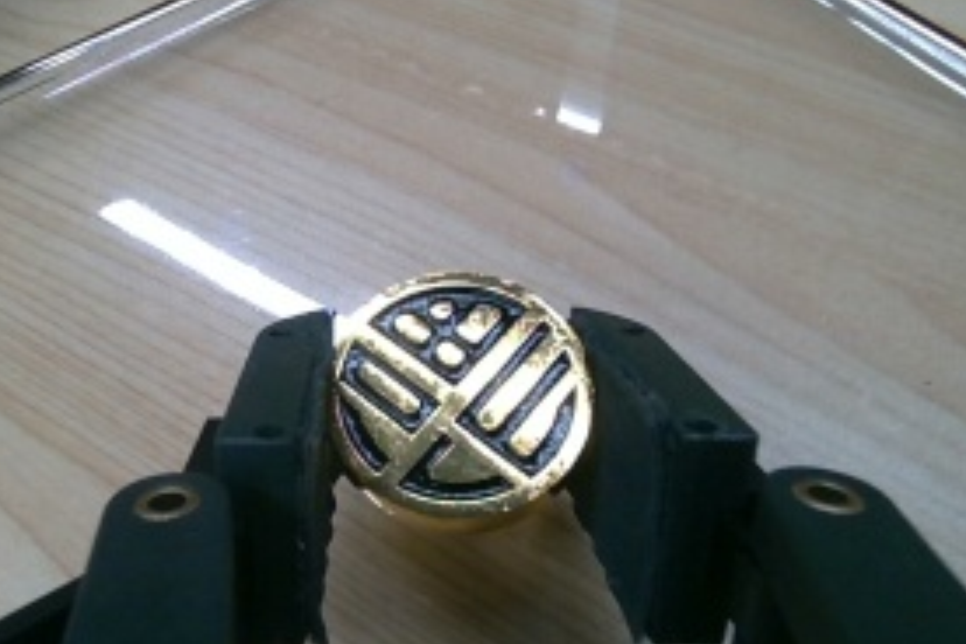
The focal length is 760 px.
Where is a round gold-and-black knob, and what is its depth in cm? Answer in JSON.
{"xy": [460, 404], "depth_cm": 8.0}
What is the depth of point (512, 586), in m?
0.11
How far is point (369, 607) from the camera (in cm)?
11.2
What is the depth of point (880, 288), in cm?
12.8
